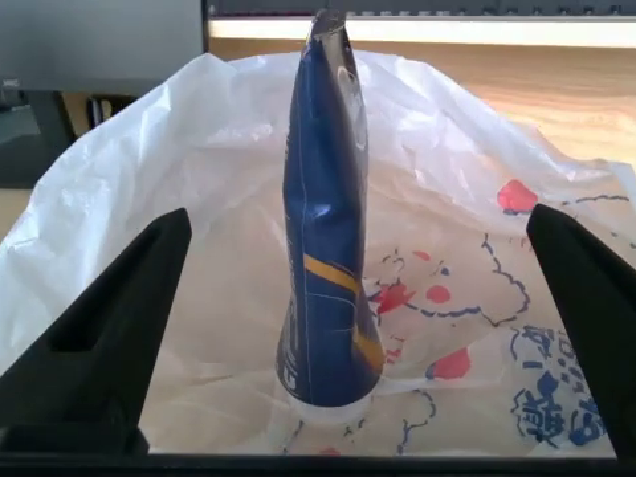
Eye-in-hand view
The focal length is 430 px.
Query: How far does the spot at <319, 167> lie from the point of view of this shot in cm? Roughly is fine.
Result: 13 cm
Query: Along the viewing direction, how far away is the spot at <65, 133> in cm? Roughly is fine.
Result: 60 cm
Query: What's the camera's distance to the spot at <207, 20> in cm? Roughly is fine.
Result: 49 cm
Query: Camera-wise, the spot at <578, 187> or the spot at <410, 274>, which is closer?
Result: the spot at <578, 187>
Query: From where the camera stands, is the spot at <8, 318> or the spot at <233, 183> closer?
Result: the spot at <8, 318>
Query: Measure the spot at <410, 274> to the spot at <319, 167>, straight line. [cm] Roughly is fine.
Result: 20 cm
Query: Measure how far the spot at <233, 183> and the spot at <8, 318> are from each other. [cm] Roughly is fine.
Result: 14 cm
